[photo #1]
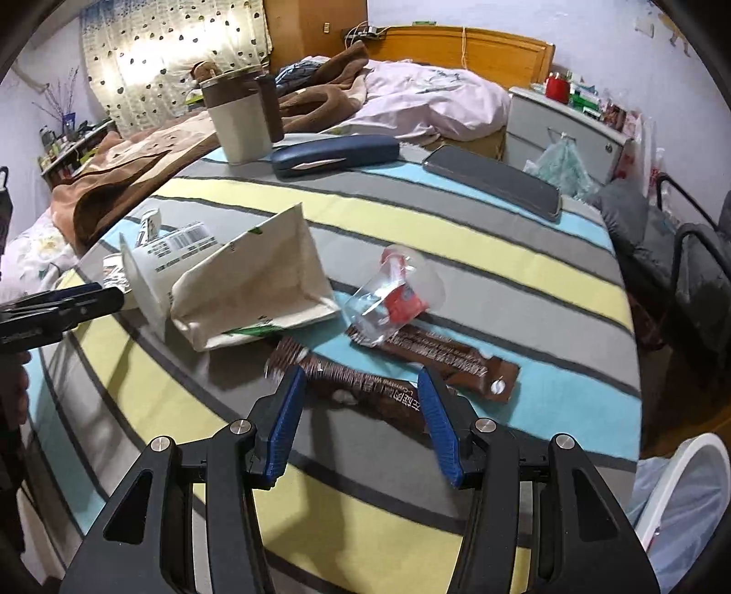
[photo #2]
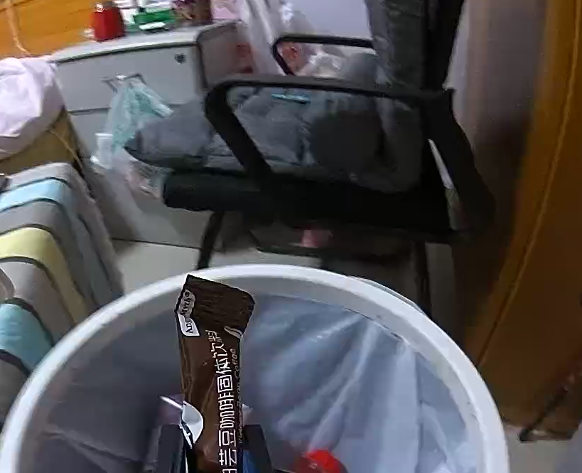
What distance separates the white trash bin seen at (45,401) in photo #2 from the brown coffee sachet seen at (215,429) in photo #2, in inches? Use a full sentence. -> The direct distance between the white trash bin seen at (45,401) in photo #2 and the brown coffee sachet seen at (215,429) in photo #2 works out to 5.5 in.
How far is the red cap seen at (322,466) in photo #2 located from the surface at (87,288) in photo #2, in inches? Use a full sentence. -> As the crow flies, the red cap seen at (322,466) in photo #2 to the surface at (87,288) in photo #2 is 10.7 in.
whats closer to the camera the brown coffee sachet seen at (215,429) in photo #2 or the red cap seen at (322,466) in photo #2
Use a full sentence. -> When the brown coffee sachet seen at (215,429) in photo #2 and the red cap seen at (322,466) in photo #2 are compared by distance to the camera, the closer is the brown coffee sachet.
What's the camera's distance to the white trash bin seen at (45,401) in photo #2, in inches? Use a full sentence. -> Looking through the camera, the white trash bin seen at (45,401) in photo #2 is about 7.3 in away.
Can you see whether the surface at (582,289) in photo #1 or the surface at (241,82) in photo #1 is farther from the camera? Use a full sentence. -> Depth comparison of the surface at (582,289) in photo #1 and the surface at (241,82) in photo #1: the farther is the surface at (241,82) in photo #1.
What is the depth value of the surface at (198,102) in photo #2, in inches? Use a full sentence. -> The camera is separated from the surface at (198,102) in photo #2 by 30.7 in.
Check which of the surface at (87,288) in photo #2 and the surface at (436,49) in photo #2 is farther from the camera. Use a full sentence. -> Comparing how far the surface at (87,288) in photo #2 and the surface at (436,49) in photo #2 are from the camera, the farther is the surface at (436,49) in photo #2.
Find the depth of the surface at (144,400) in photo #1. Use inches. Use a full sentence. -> Relative to the camera, the surface at (144,400) in photo #1 sits at a depth of 5.1 in.
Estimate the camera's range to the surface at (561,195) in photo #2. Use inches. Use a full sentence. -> Judging by eye, the surface at (561,195) in photo #2 is 19.2 in from the camera.
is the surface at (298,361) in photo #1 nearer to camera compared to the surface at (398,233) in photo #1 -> yes
